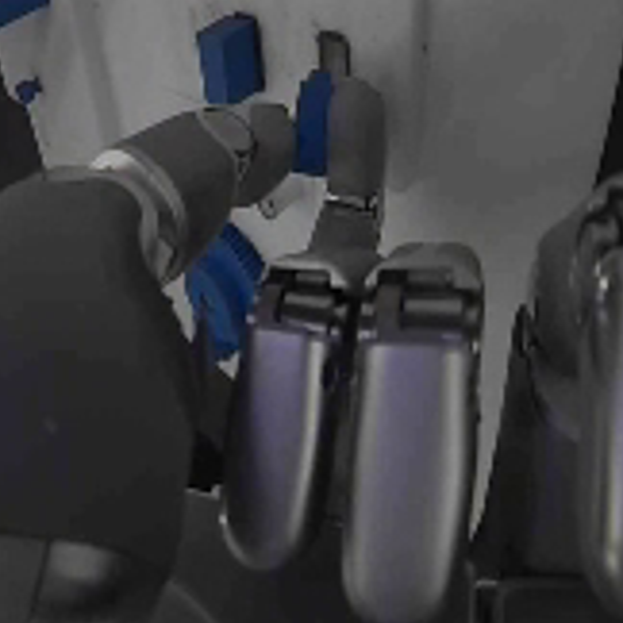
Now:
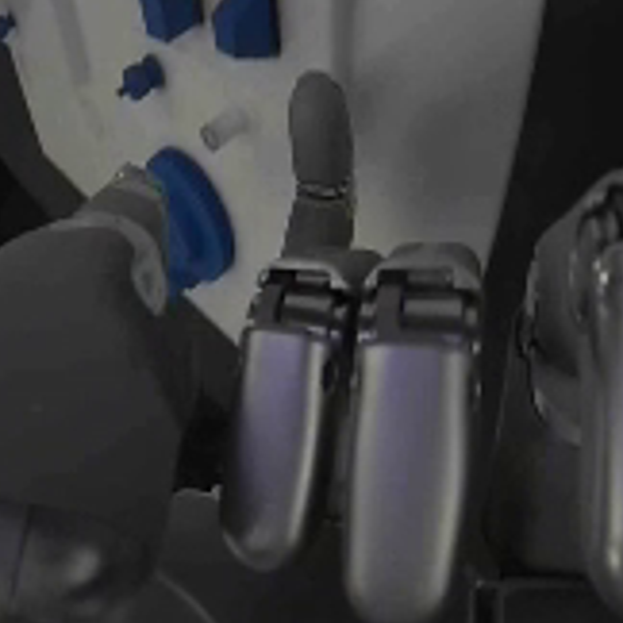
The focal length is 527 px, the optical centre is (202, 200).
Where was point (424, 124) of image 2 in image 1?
[498, 188]
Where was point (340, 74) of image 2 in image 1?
[414, 141]
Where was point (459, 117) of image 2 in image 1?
[534, 179]
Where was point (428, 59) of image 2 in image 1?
[505, 124]
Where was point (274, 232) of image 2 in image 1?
hidden
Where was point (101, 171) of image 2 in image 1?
hidden
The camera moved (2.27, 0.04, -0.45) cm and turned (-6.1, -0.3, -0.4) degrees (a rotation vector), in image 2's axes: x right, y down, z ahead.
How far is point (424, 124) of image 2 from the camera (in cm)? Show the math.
In image 1: (498, 188)
Lens distortion: too large to triangulate
Estimated depth ≈ 13.8 cm
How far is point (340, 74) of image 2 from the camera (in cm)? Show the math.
In image 1: (414, 141)
Lens distortion: too large to triangulate
Estimated depth ≈ 14.7 cm
